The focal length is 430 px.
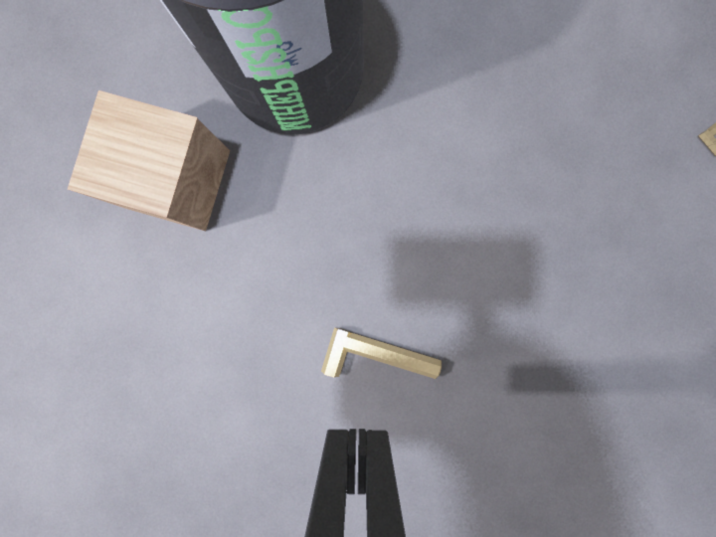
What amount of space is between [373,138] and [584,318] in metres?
0.14

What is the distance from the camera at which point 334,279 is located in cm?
22.7

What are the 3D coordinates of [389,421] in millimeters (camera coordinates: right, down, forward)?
(16, 78, 223)

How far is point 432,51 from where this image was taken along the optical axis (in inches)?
9.13

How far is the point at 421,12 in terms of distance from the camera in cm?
23.3

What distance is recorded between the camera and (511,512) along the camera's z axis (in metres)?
0.22

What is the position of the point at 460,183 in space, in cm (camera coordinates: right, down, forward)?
(5.4, -4.5, 22.8)

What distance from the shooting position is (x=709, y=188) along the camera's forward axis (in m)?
0.23

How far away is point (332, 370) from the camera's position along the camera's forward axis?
217 millimetres

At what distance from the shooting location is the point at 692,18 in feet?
0.75

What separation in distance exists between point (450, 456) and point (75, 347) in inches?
8.02

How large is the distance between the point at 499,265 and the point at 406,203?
5.8 centimetres

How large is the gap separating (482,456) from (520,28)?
225mm

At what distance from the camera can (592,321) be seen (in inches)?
8.79
